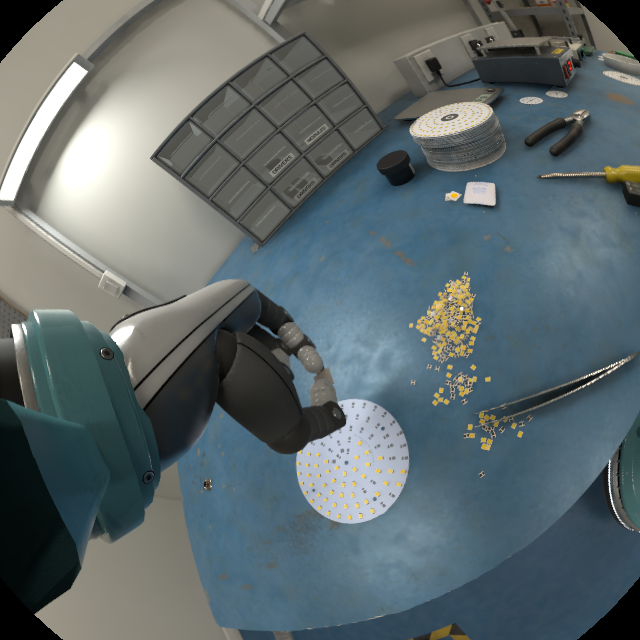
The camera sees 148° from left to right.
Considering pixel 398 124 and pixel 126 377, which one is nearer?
pixel 126 377

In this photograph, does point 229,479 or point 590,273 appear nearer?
point 590,273

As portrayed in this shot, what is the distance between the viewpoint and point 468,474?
116 mm

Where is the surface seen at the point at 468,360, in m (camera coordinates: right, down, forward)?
(0.106, 0.029, 0.153)

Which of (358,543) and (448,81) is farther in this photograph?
(448,81)

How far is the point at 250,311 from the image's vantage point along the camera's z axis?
112mm

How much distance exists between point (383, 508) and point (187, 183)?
525mm

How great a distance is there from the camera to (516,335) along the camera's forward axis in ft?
0.44

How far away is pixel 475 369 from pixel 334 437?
12.4 centimetres

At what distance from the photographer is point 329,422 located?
119 millimetres

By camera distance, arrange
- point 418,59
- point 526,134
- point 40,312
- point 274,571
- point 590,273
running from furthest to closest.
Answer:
point 418,59, point 526,134, point 274,571, point 590,273, point 40,312

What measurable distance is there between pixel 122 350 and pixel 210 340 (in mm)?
29

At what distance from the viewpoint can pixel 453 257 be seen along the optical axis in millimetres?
198

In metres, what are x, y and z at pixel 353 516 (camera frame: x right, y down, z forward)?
(0.025, 0.148, 0.144)

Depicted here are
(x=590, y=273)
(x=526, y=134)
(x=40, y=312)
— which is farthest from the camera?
(x=526, y=134)

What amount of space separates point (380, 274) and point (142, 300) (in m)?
0.61

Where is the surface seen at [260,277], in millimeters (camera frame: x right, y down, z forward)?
(-105, -75, 424)

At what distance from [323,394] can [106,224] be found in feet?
2.26

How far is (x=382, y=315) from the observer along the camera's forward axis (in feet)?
0.73

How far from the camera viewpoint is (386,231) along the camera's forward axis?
272mm

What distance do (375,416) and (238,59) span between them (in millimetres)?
775

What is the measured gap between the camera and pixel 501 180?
19.2 cm

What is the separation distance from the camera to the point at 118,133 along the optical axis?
1.073ft
